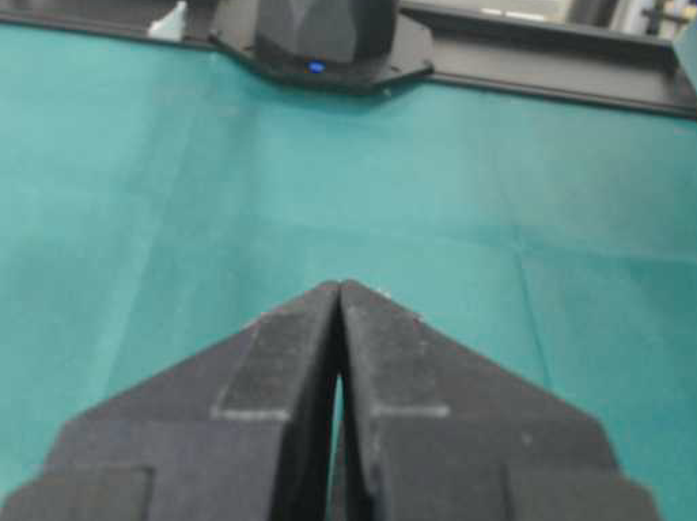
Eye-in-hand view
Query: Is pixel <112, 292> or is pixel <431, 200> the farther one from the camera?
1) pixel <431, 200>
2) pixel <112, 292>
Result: 1
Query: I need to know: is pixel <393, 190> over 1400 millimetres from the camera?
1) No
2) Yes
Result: 1
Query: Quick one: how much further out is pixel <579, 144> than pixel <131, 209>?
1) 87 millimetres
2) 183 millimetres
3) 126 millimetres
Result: 2
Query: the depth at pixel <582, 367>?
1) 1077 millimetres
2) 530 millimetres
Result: 2
